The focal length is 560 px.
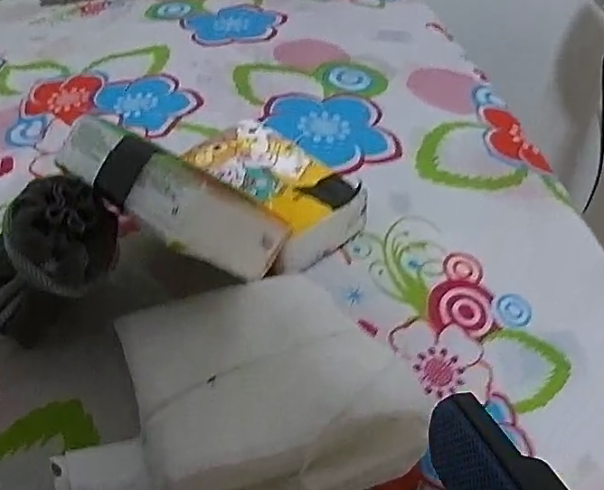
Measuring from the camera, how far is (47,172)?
0.870 feet

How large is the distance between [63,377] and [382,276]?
0.416 feet

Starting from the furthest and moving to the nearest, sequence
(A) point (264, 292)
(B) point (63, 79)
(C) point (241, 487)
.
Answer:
1. (B) point (63, 79)
2. (A) point (264, 292)
3. (C) point (241, 487)

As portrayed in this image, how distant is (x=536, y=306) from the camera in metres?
0.21

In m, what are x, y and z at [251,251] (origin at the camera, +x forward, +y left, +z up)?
(0.181, 0.016, -0.002)

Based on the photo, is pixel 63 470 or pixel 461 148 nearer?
pixel 63 470

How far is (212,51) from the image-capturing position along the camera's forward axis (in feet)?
1.24

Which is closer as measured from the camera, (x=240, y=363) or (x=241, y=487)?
(x=241, y=487)

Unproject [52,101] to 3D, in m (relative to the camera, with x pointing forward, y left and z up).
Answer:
(0.321, 0.156, 0.093)

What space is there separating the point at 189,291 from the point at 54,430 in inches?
2.95

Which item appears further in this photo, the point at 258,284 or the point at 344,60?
the point at 344,60

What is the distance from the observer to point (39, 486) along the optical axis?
146 mm

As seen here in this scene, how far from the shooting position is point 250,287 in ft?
0.59

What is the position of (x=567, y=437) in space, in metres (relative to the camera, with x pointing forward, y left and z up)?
(0.171, -0.095, -0.065)

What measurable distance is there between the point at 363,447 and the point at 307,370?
0.086 feet

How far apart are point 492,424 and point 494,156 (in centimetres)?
22.1

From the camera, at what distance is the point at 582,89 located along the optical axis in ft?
2.48

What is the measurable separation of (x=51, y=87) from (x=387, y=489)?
32.1 cm

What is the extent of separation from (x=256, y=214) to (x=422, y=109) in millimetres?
189

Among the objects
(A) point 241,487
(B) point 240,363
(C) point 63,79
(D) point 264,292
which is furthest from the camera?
(C) point 63,79

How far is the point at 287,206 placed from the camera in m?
0.21

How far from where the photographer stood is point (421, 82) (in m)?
0.35

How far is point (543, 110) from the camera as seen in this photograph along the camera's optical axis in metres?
0.78
